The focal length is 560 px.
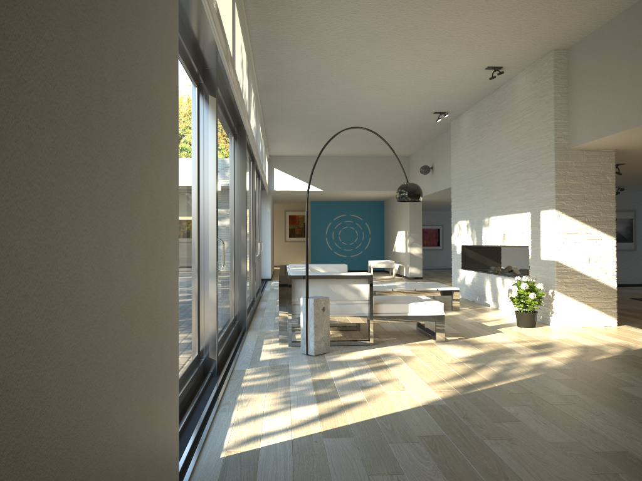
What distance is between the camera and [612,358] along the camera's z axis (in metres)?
4.45

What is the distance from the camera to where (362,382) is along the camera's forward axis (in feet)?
12.3

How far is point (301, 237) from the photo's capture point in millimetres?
20862

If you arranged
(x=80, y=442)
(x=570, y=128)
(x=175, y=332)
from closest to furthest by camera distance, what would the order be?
(x=80, y=442)
(x=175, y=332)
(x=570, y=128)

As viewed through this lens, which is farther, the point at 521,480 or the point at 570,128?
the point at 570,128

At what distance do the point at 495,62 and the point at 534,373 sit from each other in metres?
4.00

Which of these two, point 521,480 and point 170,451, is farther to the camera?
point 521,480

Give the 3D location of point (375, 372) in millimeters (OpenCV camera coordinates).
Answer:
(397, 1006, 4021)

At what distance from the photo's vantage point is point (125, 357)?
137cm

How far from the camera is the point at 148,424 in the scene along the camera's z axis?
1609mm

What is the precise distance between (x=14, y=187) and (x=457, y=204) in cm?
905

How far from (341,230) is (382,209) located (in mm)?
1430

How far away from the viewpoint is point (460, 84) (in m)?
7.48

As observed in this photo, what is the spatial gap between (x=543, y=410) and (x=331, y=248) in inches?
552

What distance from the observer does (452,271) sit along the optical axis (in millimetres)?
9708

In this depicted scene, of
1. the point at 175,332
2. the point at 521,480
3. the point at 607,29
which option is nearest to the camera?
the point at 175,332

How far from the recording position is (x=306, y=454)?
2476 mm

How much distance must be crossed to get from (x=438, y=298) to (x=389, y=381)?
222 inches

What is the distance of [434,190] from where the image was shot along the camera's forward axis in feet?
37.8

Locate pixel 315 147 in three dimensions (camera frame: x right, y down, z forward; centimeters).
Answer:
(-13, -192, 1239)

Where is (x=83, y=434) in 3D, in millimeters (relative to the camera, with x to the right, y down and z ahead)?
(-463, 391, 1082)

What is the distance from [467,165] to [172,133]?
24.9 ft

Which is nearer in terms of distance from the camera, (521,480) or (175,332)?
(175,332)
